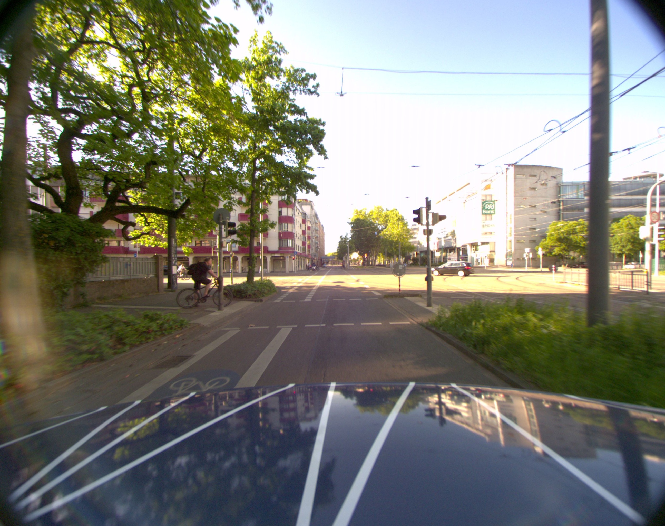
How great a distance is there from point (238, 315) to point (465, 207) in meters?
78.6

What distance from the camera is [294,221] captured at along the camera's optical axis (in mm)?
42981

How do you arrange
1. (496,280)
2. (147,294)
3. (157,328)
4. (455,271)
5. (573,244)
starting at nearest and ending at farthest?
(157,328) < (147,294) < (496,280) < (455,271) < (573,244)

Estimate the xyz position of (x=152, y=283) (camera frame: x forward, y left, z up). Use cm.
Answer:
(1103, 856, -84)

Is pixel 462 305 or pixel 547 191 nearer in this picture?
pixel 462 305

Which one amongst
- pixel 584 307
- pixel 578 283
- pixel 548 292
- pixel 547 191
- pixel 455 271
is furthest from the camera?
pixel 547 191

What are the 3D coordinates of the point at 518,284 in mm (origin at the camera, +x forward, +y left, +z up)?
(15740, -12434, -1305)

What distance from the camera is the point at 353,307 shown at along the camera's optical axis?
28.4ft

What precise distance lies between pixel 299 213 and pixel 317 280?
36.2 metres

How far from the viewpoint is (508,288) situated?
14.0 m

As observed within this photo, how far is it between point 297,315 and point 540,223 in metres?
72.9

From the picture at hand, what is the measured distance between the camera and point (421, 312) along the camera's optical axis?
7.52 meters

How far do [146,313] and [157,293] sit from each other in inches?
171

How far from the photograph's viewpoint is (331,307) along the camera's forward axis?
8.81 meters

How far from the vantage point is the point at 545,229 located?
57801 millimetres

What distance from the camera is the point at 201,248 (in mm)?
39092

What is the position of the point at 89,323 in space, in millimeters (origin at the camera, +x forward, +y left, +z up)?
(4821, 5042, -1202)

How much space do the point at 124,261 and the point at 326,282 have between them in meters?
12.5

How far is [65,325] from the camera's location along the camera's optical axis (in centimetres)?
447

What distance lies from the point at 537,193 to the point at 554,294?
208 ft

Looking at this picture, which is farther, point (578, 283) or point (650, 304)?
point (578, 283)

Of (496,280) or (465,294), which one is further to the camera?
(496,280)

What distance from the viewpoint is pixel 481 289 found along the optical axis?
544 inches
